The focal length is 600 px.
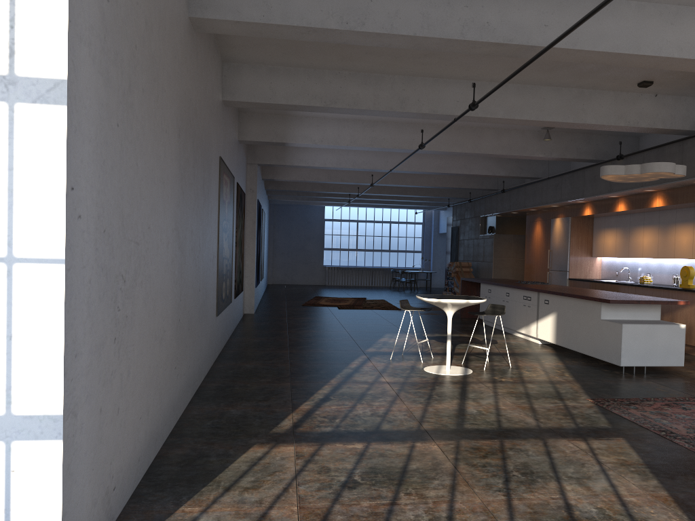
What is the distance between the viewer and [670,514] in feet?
11.5

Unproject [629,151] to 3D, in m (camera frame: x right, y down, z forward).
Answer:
(5.13, -2.44, 12.04)

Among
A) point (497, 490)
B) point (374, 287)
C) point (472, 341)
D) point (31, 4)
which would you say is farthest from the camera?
point (374, 287)

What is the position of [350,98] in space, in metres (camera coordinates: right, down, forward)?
(-0.31, -2.41, 8.28)

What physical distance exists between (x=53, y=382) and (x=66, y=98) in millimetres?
1126

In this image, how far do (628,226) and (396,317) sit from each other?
5370 millimetres

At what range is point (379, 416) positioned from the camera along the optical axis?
543 cm

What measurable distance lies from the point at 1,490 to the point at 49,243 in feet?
3.28

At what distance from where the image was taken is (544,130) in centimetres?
1171

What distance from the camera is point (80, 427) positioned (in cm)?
262

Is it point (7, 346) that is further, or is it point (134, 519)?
point (134, 519)

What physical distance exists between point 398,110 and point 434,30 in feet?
9.52

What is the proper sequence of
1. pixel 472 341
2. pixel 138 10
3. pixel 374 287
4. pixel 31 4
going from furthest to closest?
pixel 374 287 → pixel 472 341 → pixel 138 10 → pixel 31 4

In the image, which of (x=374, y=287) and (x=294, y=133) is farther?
(x=374, y=287)

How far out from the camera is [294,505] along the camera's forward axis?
11.4 ft

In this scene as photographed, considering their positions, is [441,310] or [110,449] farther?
[441,310]

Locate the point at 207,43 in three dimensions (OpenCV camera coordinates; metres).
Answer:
(-1.77, -2.46, 6.42)

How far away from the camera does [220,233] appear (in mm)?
8137

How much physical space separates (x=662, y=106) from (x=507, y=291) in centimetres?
431

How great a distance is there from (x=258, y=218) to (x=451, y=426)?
10.5m

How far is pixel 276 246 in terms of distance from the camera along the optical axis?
26848 mm

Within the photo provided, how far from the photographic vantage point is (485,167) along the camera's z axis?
47.9 feet

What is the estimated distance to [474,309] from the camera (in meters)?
14.4
